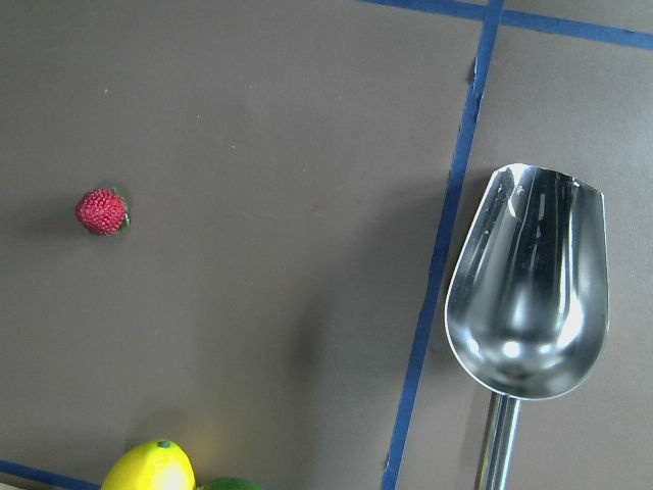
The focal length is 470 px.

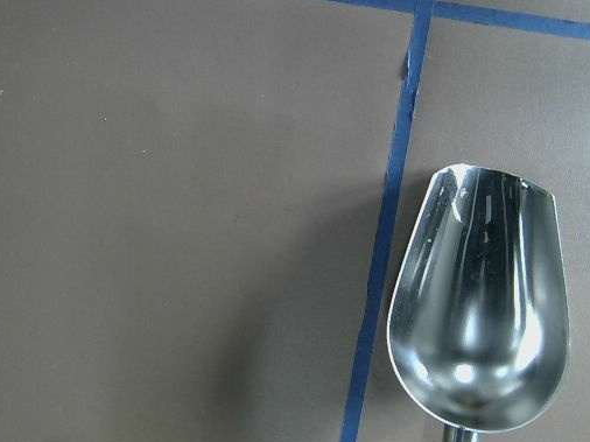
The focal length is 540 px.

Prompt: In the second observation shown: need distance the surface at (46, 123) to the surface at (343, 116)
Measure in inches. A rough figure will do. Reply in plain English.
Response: Roughly 7 inches in a straight line.

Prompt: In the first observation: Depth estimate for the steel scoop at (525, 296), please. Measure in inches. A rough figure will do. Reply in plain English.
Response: 12 inches from the camera.

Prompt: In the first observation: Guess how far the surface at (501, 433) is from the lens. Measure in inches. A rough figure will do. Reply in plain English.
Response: Estimated at 12 inches.

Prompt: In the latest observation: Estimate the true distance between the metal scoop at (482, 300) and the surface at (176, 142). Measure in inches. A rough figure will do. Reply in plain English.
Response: I get 8 inches.

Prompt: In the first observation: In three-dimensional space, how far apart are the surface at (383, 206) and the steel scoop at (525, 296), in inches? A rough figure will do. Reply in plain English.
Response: Just about 4 inches.

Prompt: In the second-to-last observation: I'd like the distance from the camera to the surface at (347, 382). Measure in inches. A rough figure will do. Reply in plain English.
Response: I'd say 13 inches.

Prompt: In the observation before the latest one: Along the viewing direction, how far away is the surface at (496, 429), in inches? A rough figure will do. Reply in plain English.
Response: Looks like 12 inches.

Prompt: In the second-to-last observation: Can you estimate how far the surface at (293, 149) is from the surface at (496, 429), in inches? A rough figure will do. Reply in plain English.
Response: Around 9 inches.

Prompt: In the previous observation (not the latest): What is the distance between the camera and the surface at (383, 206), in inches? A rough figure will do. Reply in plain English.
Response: It's about 13 inches away.

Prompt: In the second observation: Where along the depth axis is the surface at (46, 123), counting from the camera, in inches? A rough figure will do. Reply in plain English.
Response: That's 13 inches.

